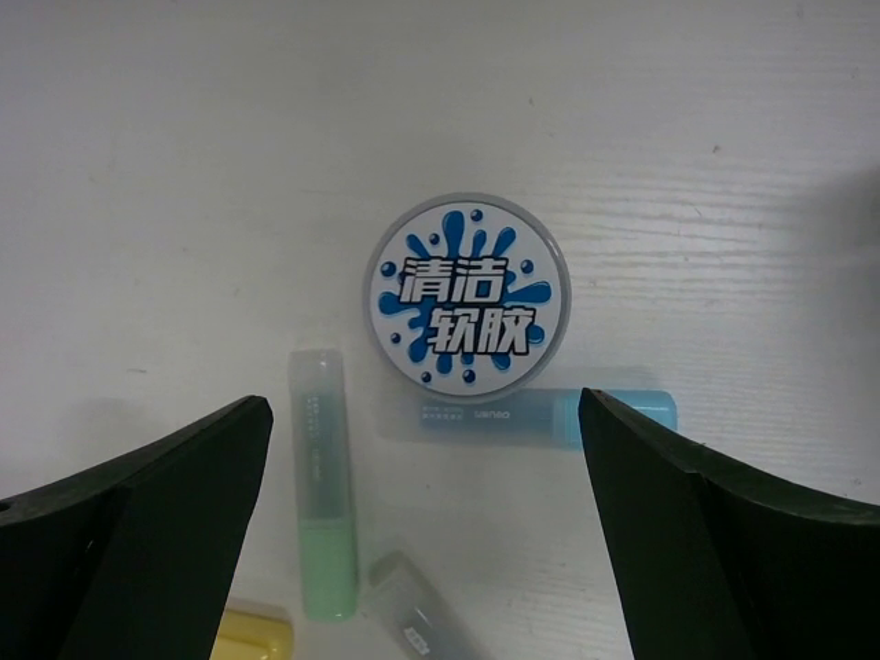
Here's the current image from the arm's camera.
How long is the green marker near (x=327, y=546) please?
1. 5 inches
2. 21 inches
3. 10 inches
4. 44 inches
1
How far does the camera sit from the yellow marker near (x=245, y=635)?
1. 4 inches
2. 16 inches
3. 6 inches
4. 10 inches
4
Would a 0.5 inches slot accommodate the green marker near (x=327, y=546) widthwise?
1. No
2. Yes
1
